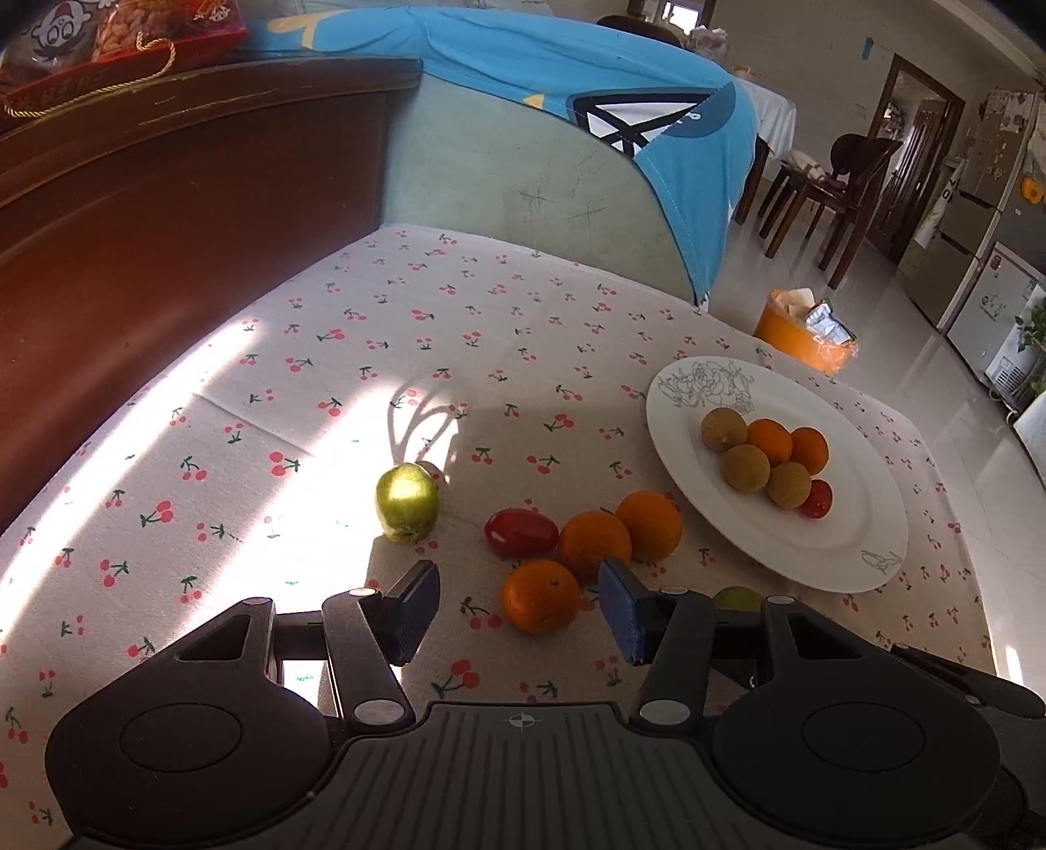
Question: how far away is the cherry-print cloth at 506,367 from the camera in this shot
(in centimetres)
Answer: 30.6 centimetres

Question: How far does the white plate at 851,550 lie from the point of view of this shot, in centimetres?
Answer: 24.3 centimetres

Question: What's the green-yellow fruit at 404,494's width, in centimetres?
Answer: 2.7 centimetres

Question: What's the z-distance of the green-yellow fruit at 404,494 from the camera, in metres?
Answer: 0.196 metres

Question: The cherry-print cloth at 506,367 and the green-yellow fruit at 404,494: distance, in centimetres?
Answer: 13.7 centimetres

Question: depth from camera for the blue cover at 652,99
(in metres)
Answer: 0.305 metres

